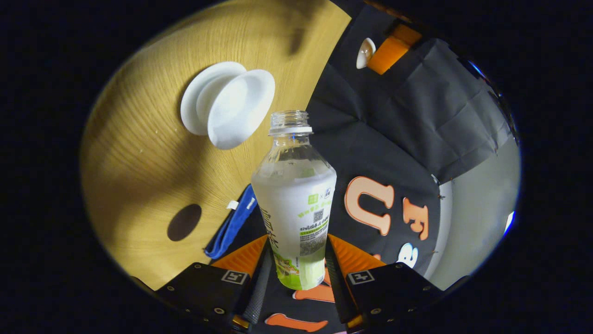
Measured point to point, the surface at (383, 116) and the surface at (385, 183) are 449 mm apart.
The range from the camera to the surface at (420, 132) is 654 mm.
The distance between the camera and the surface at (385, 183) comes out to 711 mm.
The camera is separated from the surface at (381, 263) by 73 mm.
